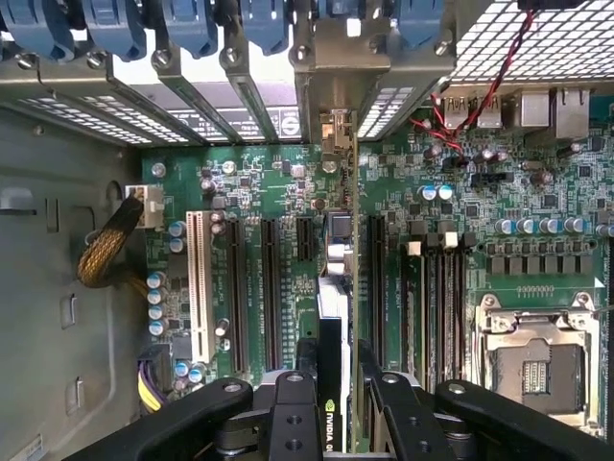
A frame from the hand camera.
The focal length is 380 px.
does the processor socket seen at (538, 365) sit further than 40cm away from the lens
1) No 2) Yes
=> 1) No
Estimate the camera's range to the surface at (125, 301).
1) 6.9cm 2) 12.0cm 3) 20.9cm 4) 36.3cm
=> 3) 20.9cm
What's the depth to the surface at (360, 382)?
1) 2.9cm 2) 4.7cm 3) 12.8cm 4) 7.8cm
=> 3) 12.8cm
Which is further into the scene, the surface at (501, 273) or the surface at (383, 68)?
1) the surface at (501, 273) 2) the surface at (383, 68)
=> 1) the surface at (501, 273)
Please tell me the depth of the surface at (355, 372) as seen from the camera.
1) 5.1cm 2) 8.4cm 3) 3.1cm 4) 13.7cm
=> 4) 13.7cm
